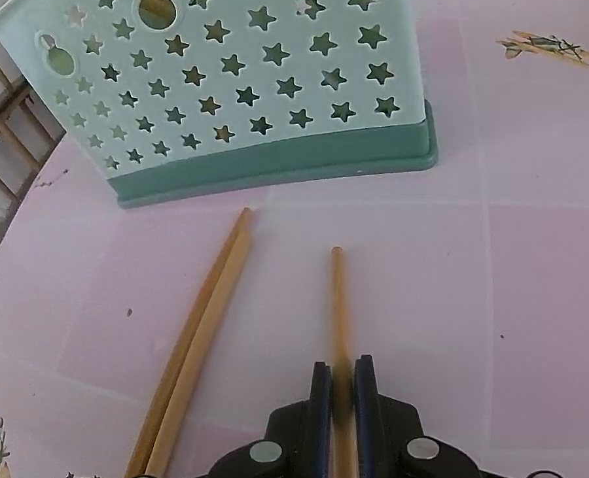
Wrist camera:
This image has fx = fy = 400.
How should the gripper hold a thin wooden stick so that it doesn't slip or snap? Gently but firmly, around its middle.
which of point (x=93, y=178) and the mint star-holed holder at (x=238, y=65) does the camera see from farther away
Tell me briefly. Of the two, point (x=93, y=178) and the mint star-holed holder at (x=238, y=65), the farther is point (x=93, y=178).
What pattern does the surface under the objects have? It has large pink and pale squares, with some printed plant-like designs.
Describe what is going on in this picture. A dark gripper is at the bottom of the view, with a slim wooden stick between its jaws. Two similar sticks lie side by side to the left, and a light green container with cut-out holes stands behind them on a pinkish tabletop.
